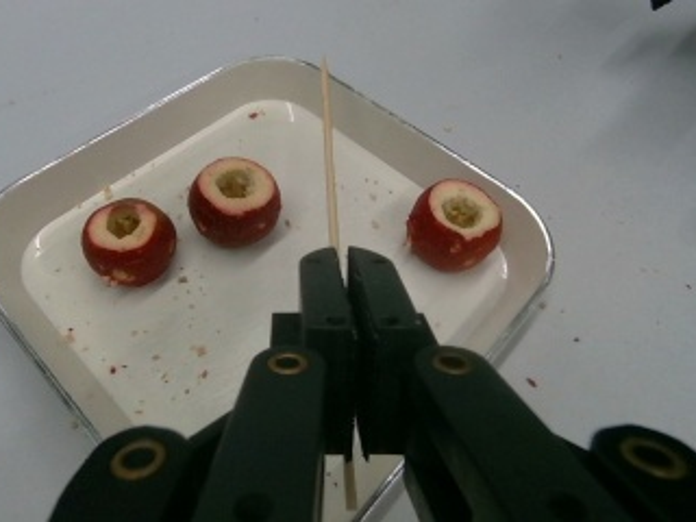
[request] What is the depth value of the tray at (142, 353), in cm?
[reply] 14.6cm
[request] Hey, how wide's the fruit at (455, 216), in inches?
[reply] 1.2in
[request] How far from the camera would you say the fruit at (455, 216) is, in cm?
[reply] 15.7cm
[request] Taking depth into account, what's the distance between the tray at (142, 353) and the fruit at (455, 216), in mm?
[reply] 110mm
